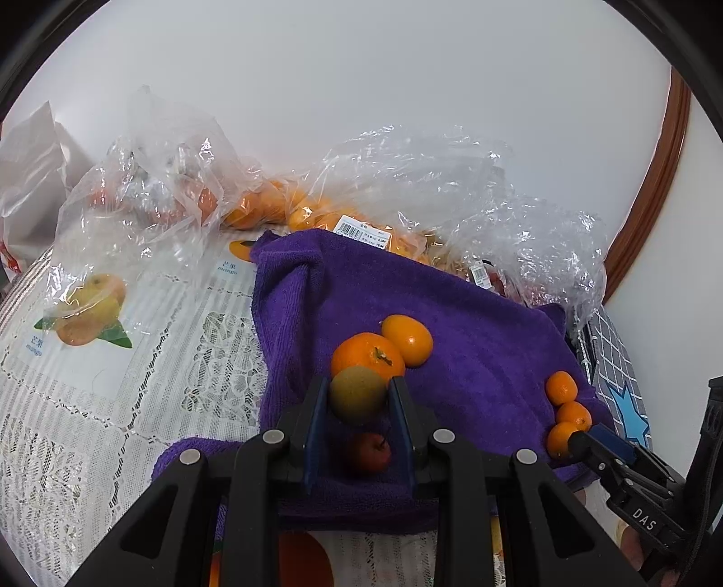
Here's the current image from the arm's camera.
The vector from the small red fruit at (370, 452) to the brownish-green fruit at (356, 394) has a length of three centimetres.
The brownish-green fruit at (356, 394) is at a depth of eleven centimetres.
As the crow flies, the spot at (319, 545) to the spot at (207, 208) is twenty-five centimetres.
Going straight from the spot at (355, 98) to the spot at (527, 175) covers thirty centimetres.
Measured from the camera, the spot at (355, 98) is twenty-seven centimetres away.
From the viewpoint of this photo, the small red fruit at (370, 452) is twelve centimetres away.
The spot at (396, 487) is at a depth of ten centimetres.
